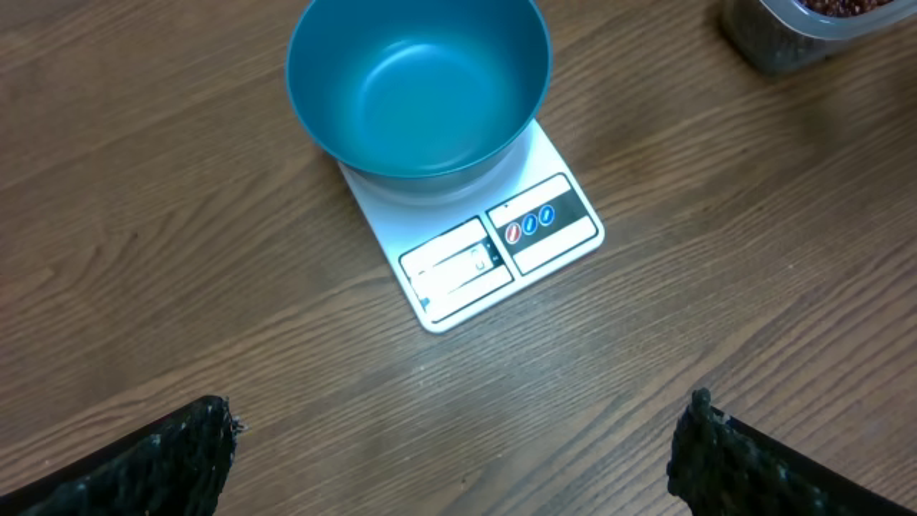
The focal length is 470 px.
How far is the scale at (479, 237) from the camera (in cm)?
35.8
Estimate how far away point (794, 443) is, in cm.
31.8
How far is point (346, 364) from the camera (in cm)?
34.2
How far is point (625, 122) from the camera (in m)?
0.390
